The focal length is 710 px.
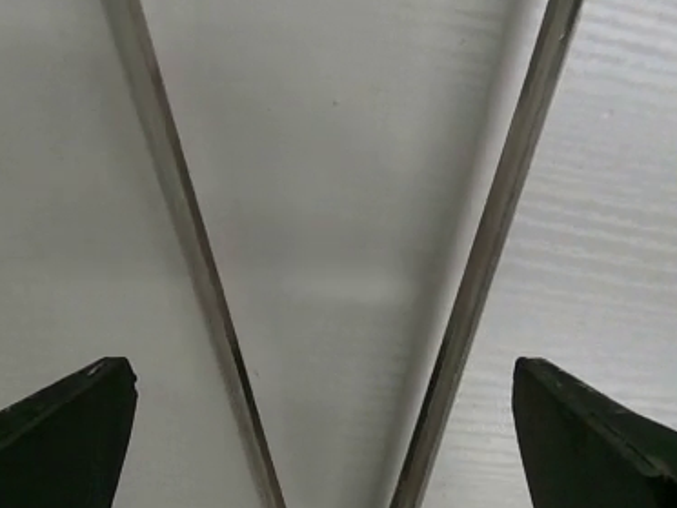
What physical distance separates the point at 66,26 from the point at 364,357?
11.3 cm

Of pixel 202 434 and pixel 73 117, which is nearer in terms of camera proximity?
pixel 73 117

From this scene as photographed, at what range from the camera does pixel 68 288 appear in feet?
0.627

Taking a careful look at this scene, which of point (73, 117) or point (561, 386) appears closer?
point (561, 386)

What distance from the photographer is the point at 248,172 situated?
183mm

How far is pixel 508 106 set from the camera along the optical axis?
178mm

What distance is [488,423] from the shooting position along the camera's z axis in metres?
0.198

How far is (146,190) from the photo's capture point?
18.5 cm

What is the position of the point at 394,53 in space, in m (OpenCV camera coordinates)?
(0.014, -0.048, 0.176)

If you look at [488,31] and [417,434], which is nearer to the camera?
[488,31]

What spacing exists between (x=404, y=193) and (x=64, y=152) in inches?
3.43

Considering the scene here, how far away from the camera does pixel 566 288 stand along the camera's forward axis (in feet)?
0.620

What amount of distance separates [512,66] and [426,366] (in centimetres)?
8.1

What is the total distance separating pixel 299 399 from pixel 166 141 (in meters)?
0.078

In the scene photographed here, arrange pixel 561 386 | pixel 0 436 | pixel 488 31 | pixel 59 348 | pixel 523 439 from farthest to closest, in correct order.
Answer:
1. pixel 59 348
2. pixel 488 31
3. pixel 523 439
4. pixel 561 386
5. pixel 0 436

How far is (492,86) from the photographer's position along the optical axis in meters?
0.177

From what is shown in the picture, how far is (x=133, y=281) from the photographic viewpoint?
0.624ft

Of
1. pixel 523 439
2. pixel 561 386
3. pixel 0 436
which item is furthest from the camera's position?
pixel 523 439

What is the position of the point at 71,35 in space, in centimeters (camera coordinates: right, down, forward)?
(-6.5, -5.3, 17.6)

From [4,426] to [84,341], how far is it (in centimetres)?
9.3

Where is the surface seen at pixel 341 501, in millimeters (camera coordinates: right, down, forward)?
(1, 73, 205)

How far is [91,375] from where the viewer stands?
0.133 meters
